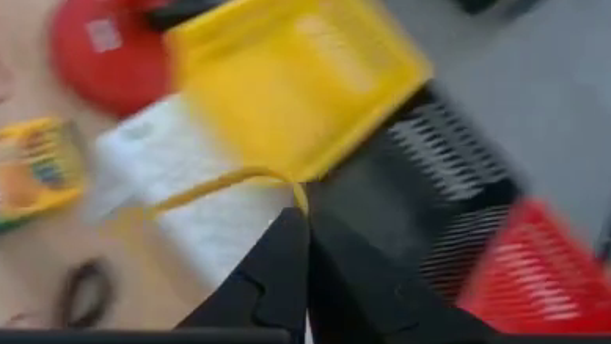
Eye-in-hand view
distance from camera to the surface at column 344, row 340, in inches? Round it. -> 3 in
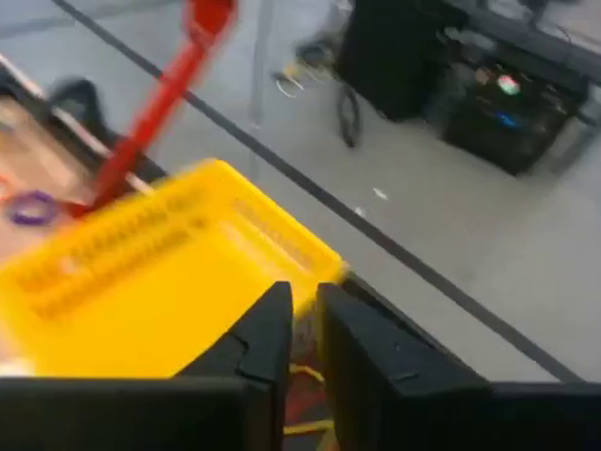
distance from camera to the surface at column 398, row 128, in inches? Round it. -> 88 in
